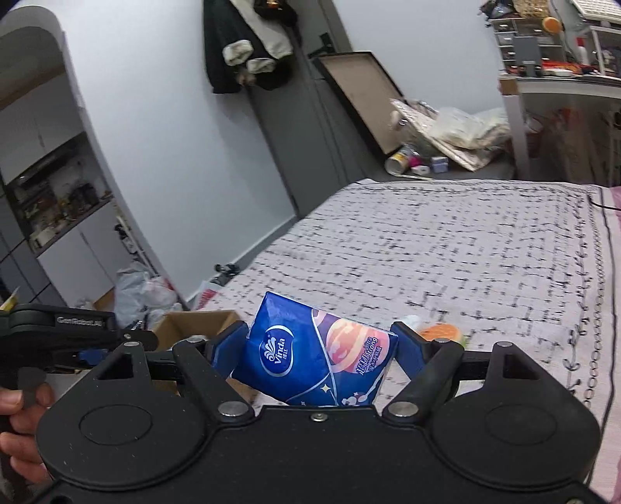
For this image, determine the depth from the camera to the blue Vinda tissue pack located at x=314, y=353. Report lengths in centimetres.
around 11.2 cm
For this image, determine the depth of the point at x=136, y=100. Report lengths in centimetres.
around 105.6 cm
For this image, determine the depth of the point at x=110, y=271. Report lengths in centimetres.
around 201.9 cm
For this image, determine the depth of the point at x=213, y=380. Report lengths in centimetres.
around 6.7 cm
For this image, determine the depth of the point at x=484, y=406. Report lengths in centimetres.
around 5.1 cm
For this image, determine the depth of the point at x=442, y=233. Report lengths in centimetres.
around 46.5 cm
